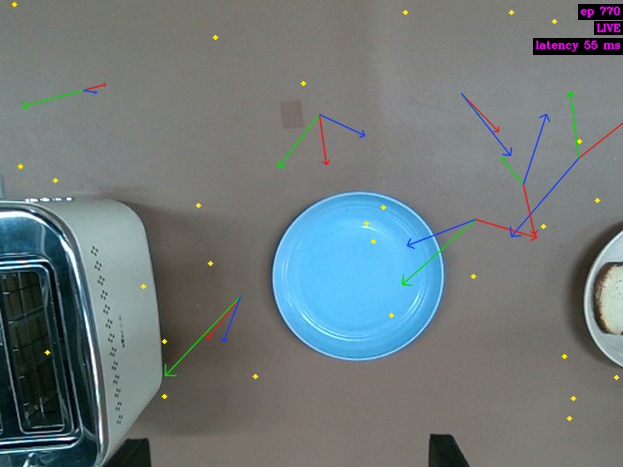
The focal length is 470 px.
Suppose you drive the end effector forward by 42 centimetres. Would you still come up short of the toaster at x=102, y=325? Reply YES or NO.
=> NO
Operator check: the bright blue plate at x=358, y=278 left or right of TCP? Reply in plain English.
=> Right, I think.
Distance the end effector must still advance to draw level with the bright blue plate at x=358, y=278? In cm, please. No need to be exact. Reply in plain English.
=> Looks like 40 centimetres.
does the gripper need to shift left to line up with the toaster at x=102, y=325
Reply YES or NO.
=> YES
